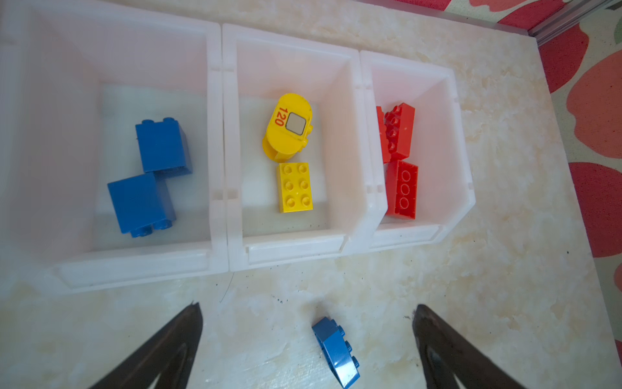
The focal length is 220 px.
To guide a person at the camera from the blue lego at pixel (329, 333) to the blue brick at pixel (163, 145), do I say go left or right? Left
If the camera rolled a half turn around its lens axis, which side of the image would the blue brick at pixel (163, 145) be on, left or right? Right
